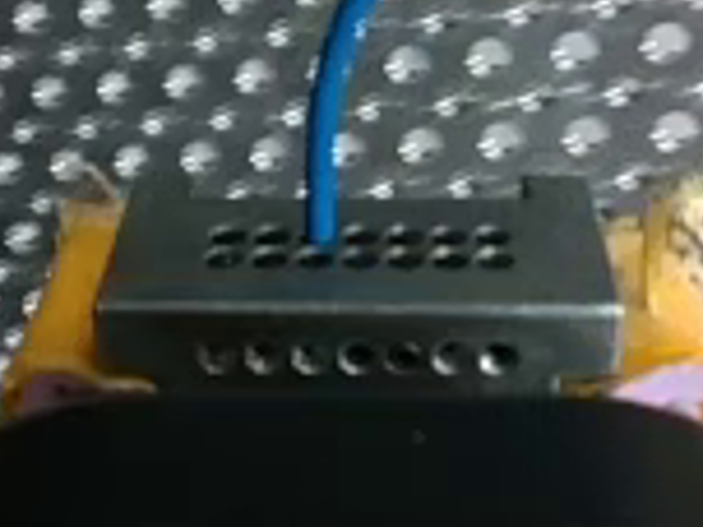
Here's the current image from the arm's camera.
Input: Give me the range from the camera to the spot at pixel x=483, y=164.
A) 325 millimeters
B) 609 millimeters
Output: A
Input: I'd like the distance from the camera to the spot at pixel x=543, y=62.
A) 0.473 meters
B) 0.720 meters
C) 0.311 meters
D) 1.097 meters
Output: C
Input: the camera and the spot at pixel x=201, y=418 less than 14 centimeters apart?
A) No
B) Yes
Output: B
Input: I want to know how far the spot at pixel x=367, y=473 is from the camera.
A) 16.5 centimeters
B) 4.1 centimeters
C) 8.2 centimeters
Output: C
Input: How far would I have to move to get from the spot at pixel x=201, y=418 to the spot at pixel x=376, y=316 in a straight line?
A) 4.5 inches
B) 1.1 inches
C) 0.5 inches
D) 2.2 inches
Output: B
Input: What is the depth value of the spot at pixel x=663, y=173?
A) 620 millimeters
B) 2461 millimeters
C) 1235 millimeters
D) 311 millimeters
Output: D
